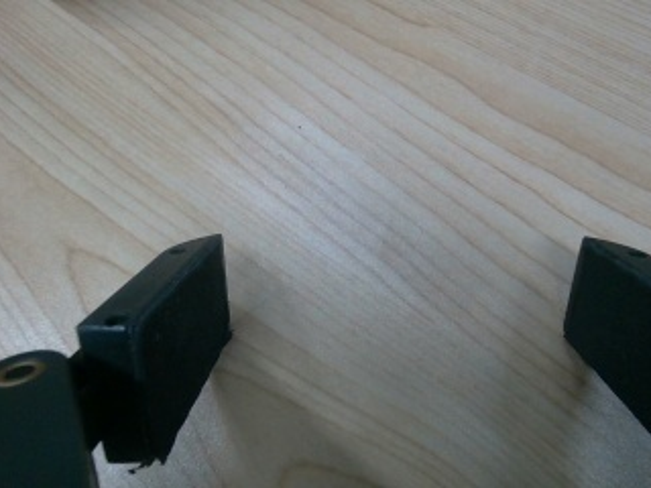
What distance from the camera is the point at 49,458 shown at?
4.7cm

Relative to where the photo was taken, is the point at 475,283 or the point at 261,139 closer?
the point at 475,283

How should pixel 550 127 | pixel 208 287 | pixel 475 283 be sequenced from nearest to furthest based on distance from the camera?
pixel 208 287 < pixel 475 283 < pixel 550 127

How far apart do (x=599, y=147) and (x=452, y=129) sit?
0.04m

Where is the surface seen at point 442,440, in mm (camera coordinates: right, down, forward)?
(24, 40, 89)

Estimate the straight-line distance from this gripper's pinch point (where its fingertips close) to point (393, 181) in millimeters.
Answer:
25

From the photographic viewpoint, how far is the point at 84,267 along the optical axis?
4.47 inches

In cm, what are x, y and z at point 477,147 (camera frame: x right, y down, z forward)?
(4.3, -2.8, 12.4)

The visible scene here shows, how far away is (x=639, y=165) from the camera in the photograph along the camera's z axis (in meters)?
0.12

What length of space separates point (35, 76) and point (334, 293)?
0.12 metres

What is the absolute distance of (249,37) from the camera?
15.1 cm

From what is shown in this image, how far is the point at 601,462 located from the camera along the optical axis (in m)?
0.09

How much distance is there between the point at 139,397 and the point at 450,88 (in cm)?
11.9

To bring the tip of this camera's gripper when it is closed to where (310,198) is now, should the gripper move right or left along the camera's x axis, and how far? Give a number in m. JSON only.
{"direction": "left", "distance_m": 0.020}

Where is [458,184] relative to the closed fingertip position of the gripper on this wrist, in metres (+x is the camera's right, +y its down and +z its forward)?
(0.020, -0.023, 0.007)

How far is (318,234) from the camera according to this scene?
0.373ft

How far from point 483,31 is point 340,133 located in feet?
0.21

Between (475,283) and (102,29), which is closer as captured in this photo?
(475,283)

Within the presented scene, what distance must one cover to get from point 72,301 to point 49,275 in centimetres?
1.0

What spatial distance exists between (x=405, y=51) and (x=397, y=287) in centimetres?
8.4

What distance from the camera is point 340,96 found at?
136mm

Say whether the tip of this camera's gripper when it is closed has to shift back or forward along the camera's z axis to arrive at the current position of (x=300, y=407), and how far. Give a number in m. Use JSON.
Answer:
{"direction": "back", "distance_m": 0.017}

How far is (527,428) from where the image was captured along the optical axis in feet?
0.29

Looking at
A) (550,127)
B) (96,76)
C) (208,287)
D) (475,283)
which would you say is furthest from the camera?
(96,76)

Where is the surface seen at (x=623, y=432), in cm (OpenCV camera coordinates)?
(6.2, 3.9, 8.7)

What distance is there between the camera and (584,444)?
0.285 feet

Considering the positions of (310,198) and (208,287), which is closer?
(208,287)
